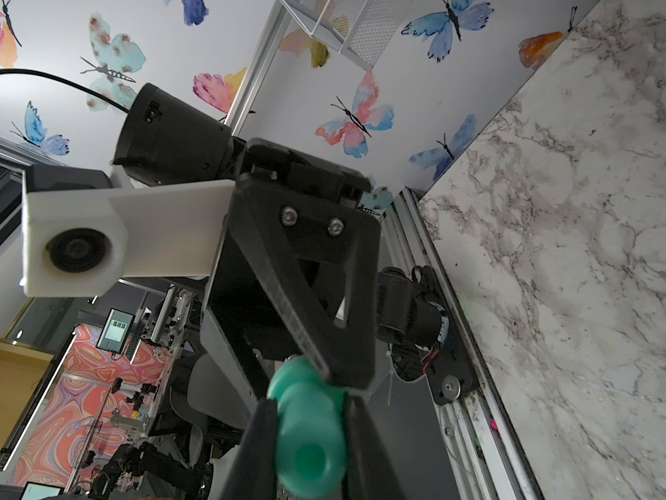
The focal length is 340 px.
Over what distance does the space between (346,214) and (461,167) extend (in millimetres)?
533

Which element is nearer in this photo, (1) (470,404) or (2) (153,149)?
(2) (153,149)

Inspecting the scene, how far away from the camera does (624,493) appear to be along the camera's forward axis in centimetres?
32.3

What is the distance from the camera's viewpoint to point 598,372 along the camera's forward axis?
1.195ft

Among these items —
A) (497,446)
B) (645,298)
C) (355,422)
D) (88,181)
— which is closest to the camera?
(355,422)

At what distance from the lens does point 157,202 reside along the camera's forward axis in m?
0.129

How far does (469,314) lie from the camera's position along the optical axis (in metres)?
0.509

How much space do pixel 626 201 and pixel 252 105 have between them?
545 mm

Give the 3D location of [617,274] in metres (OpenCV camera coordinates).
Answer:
(0.288, 0.021, 0.375)

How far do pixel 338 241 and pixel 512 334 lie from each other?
1.265ft

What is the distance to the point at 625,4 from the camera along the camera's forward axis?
17.92 inches

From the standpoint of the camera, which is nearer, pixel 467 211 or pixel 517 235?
pixel 517 235

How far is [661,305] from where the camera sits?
0.340m

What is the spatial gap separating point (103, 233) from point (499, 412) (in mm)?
458

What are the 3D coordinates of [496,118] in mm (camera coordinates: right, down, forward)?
(274, -210, 588)

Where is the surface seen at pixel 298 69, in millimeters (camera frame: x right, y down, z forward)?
(-63, -296, 570)

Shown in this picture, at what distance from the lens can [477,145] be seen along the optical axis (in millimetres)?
604

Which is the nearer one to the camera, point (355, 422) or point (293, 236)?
point (355, 422)

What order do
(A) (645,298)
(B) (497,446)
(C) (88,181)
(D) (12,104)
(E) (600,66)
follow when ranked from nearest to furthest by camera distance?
(C) (88,181), (A) (645,298), (B) (497,446), (E) (600,66), (D) (12,104)

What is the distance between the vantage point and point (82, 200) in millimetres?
113

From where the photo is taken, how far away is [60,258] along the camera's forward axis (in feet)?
0.346

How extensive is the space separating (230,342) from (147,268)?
0.047 metres

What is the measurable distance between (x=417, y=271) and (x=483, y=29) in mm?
391
